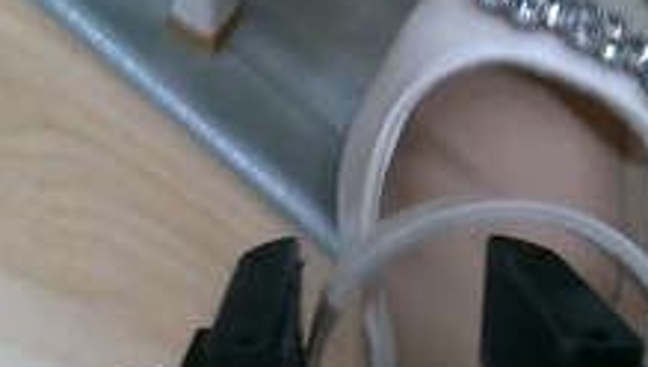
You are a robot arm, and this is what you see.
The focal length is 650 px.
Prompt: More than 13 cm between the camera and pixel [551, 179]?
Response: Yes.

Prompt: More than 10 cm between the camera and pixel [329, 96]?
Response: Yes.

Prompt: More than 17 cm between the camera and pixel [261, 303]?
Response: No.

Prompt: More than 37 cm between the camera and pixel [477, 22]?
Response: No.

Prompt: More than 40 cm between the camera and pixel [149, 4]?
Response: No.

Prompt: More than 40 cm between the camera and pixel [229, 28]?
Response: No.

